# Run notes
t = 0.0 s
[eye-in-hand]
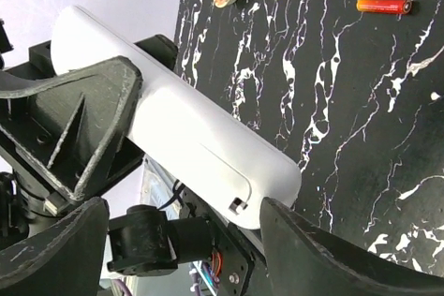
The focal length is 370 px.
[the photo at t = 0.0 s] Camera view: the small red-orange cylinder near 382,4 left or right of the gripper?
right
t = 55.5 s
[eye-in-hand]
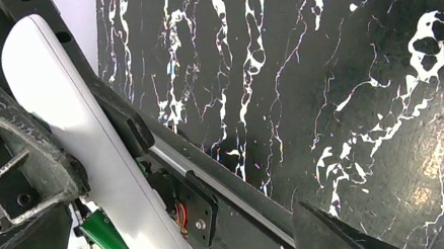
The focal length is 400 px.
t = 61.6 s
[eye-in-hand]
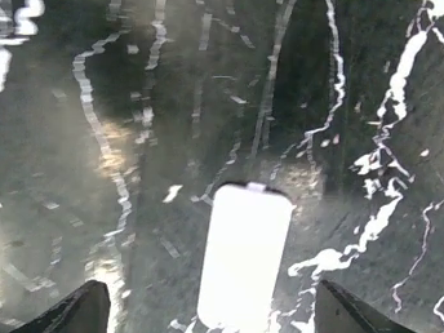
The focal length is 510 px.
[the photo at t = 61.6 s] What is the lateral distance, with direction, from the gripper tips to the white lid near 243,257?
right 1.1 centimetres
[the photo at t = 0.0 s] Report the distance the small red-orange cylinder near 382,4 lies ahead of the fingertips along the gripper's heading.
18.8 centimetres
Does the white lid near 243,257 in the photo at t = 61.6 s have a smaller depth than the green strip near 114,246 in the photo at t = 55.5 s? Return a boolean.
false
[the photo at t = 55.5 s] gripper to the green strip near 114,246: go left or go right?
left
